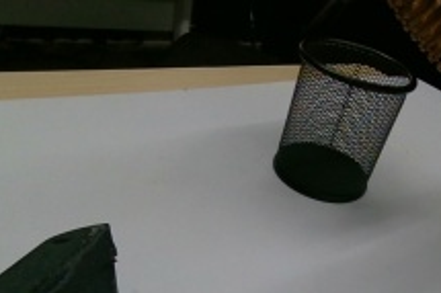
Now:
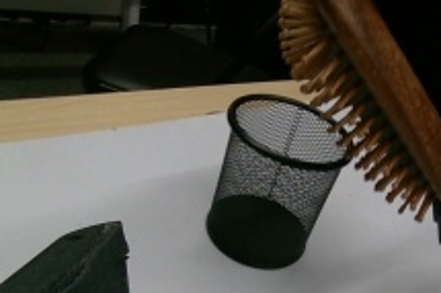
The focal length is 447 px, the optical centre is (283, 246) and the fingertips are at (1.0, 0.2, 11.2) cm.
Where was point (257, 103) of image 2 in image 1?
[326, 44]
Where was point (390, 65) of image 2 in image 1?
out of view
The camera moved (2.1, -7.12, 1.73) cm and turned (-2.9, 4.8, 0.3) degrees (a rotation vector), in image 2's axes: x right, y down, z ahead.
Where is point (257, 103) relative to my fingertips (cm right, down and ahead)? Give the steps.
Same point in image 1: (326, 44)
Lens distortion: small
With the camera's turn undone = (326, 44) rotated by (2.9, -4.8, -0.3) degrees = (288, 17)
Disparity in y = 17 - 103 = -86 px
Pixels from centre = 17 - 246 = -229 px
Depth = (focal length * move down - pixels from centre * move ahead) / disparity = (447 * (-7.12) - (-229) * 1.73) / (-86) = (-3182.64 - (-396.17)) / (-86) = -2786.47 / (-86) = 32.4 cm
Right of the camera = (x - centre x) * depth / focal length = (257 - 283) * 32.4 / 447 = -1.9 cm
Down from the camera = (y - centre y) * depth / focal length = (103 - 246) * 32.4 / 447 = -10.4 cm
Offset = (right, down, depth) - fingertips = (-1.9, -10.4, 32.4) - (1.0, 0.2, 11.2) = (-2.9, -10.6, 21.2) cm
Would closing now pinch that exact spot? no
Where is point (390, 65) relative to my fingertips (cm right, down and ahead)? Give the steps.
Same point in image 1: out of view, so can't triangulate
Estimated depth ~ 18.0 cm
Right of the camera = (x - centre x) * depth / focal length = (390 - 283) * 18.0 / 447 = 4.3 cm
Down from the camera = (y - centre y) * depth / focal length = (65 - 246) * 18.0 / 447 = -7.3 cm
Offset = (right, down, depth) - fingertips = (4.3, -7.3, 18.0) - (1.0, 0.2, 11.2) = (3.3, -7.5, 6.8) cm
Would closing now pinch that exact spot? no
